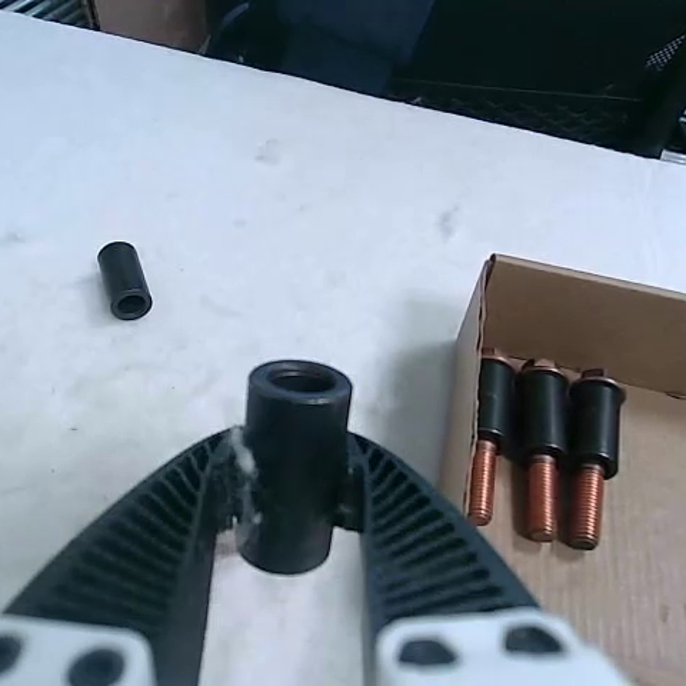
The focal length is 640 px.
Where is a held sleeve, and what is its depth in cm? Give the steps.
Location: (299, 406)
Endpoints: (287, 575), (290, 360)
Apparent size = sqrt((290 - 287)**2 + (575 - 360)**2) = 215 px
Physical size ~ 4.4 cm
Depth = focal length * physical size / apparent size = 640 * 4.4 / 215 = 13.1 cm
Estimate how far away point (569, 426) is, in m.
0.244
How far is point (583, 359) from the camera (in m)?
0.273
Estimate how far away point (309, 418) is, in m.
0.121
